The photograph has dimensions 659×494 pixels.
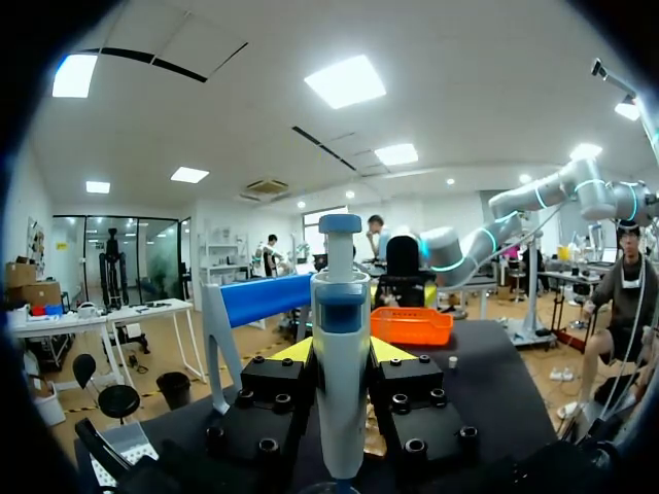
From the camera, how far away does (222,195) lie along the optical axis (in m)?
4.300

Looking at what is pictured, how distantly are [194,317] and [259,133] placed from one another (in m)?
3.613

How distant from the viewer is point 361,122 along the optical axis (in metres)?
2.278

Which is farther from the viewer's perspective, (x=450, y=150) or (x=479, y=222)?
(x=479, y=222)

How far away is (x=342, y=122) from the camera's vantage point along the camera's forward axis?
7.439 ft

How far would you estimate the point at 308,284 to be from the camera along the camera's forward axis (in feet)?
1.632

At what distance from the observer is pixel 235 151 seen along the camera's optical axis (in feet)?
8.518

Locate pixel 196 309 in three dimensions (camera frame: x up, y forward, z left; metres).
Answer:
(-1.192, 4.154, 3.323)

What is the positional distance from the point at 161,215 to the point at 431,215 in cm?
707.1

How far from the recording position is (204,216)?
4165mm

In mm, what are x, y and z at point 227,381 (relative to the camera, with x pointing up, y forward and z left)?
(-1120, 1554, 1024)

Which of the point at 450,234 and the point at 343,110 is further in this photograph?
the point at 343,110

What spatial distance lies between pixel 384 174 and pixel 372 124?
1.728 m

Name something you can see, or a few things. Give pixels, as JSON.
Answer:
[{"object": "white-and-blue plastic pipette", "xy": [340, 360]}]

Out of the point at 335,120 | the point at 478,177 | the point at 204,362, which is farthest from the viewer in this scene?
the point at 478,177

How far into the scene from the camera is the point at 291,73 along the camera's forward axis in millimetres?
1356

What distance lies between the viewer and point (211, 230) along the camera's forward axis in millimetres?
4310

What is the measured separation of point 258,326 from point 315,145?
2.862 meters
